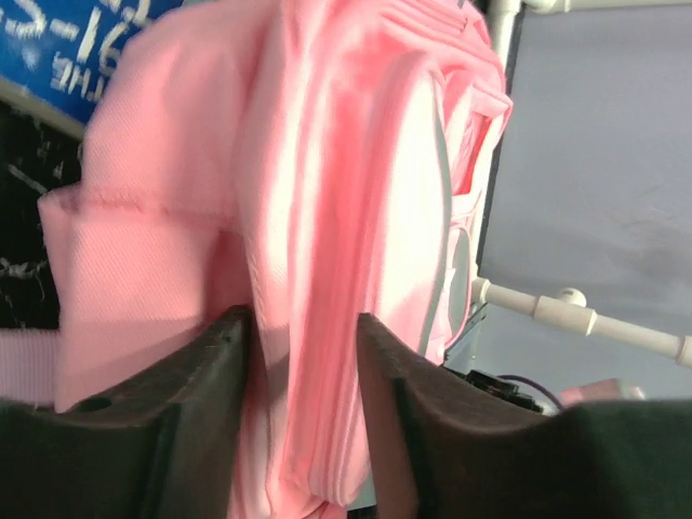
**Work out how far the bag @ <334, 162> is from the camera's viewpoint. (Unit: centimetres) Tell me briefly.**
Measured from the camera, the bag @ <334, 162> is 14.4 centimetres away.

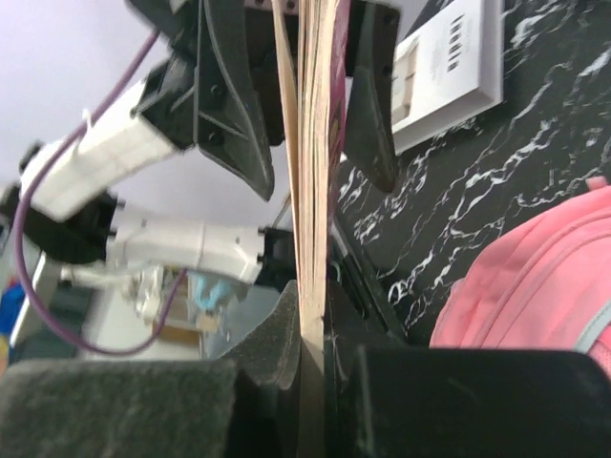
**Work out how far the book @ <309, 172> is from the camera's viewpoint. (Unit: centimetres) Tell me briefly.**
Measured from the camera, the book @ <309, 172> is 10.6 centimetres away.

